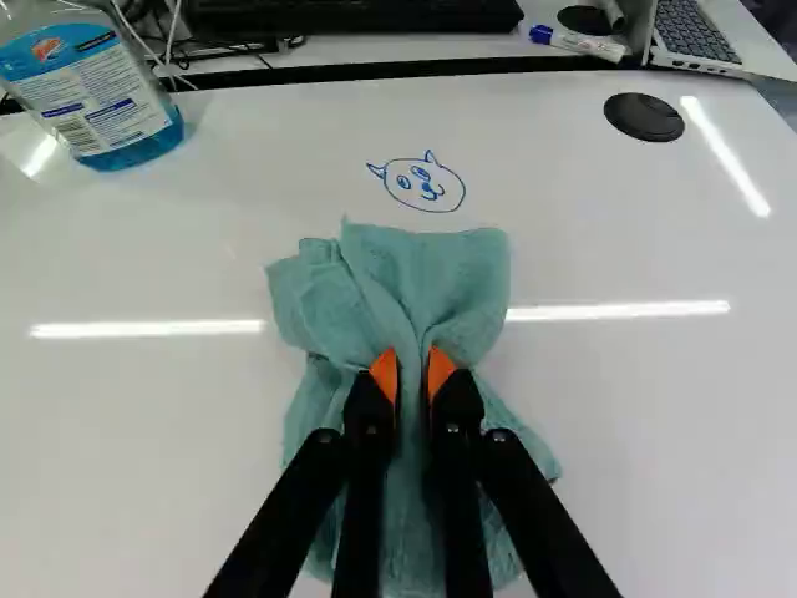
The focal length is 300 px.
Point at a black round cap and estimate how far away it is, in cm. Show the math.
Pixel: (644, 115)
Edge pixels: (604, 104), (683, 130)
Size in pixels = √((683 − 604)² + (130 − 104)²) = 83 px
Real size ≈ 9.1 cm
Depth = focal length × real size / size in pixels = 300 × 9.1 / 83 = 32.9 cm
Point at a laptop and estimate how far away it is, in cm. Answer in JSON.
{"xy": [704, 30], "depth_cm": 38.7}
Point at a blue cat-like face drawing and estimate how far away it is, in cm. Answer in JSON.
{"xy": [424, 186], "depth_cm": 29.2}
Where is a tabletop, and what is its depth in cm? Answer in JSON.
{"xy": [151, 436], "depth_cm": 19.8}
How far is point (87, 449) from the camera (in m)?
0.19
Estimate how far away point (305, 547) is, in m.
0.10
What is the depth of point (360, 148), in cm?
31.5
